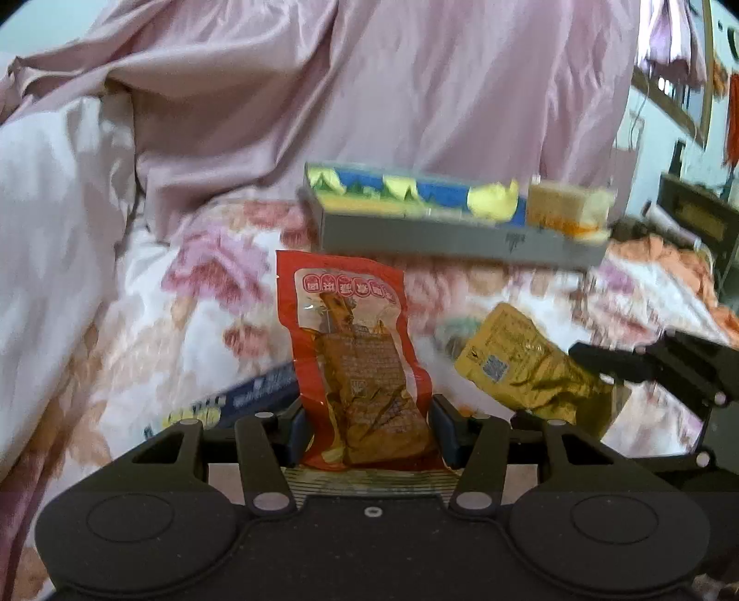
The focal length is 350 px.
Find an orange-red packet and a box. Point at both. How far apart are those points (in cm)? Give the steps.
Orange-red packet: at (365, 389), depth ≈ 13.0 cm
Box: at (442, 228), depth ≈ 27.6 cm
Gap across the image ≈ 11.8 cm
Depth gap = 27.6 - 13.0 = 14.6 cm
Straight-line distance = √(gap across the image² + depth gap²) = √(11.8² + 14.6²) = 18.8 cm
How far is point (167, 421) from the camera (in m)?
0.177
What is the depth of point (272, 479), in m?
0.066
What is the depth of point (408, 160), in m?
0.539
